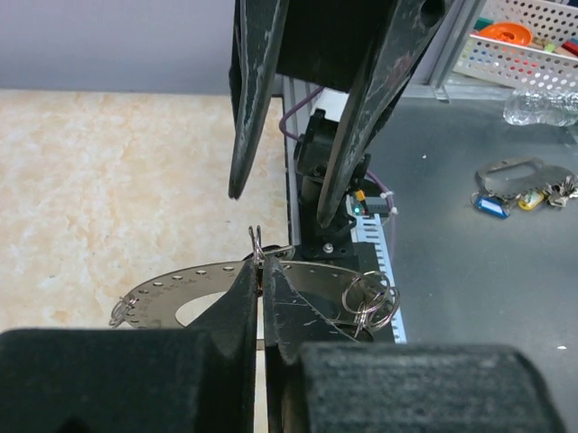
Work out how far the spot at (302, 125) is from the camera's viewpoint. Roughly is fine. Looks like 0.66 metres.
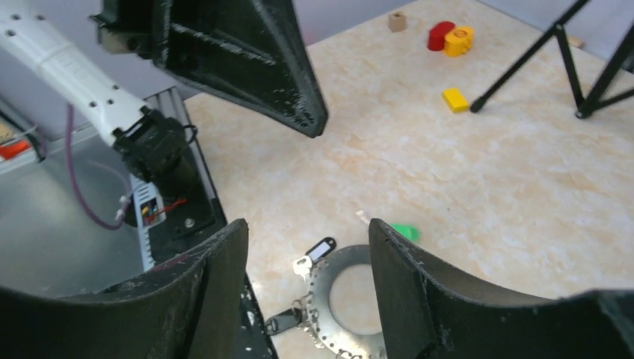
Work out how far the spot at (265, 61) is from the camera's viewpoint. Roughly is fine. Looks like 0.14 metres.
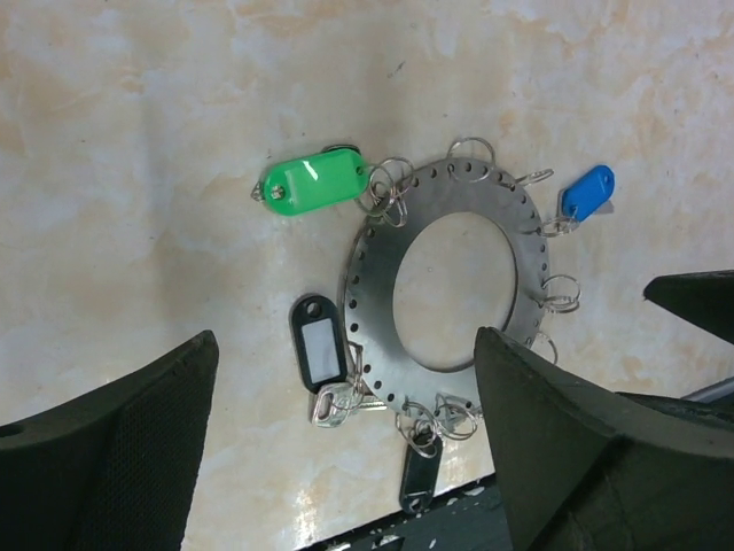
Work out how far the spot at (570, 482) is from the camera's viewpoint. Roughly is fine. Looks like 0.08 metres.
